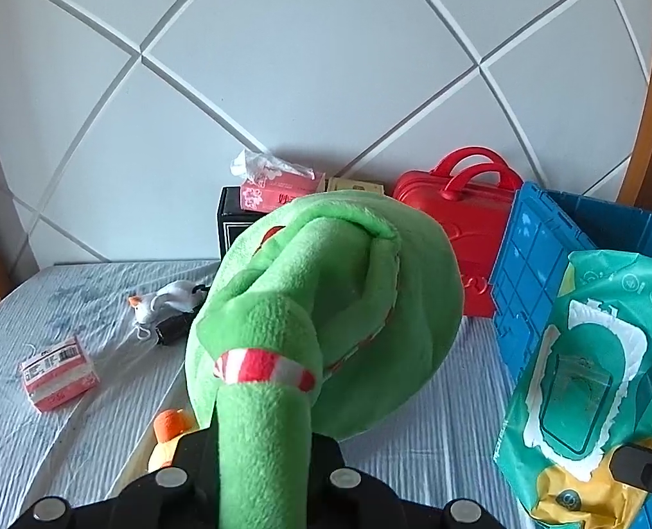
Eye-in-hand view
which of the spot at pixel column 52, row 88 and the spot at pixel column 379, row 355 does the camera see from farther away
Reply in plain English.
The spot at pixel column 52, row 88, by depth.
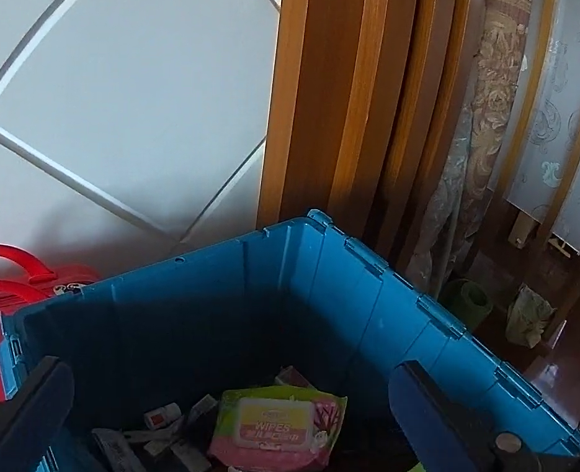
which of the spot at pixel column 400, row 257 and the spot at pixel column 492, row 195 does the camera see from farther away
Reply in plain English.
The spot at pixel column 492, row 195, by depth.
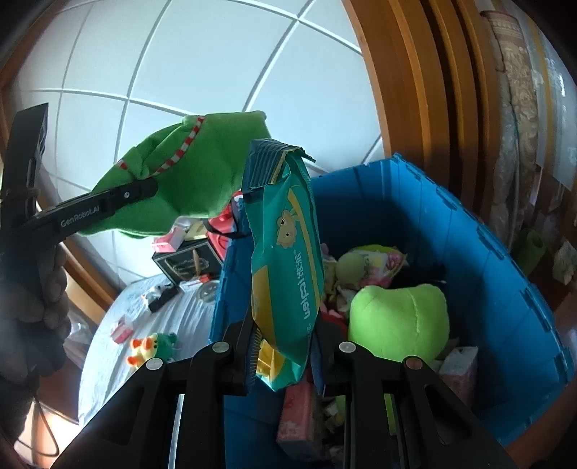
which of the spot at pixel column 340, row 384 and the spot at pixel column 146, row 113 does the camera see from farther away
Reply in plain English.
The spot at pixel column 146, row 113, by depth.
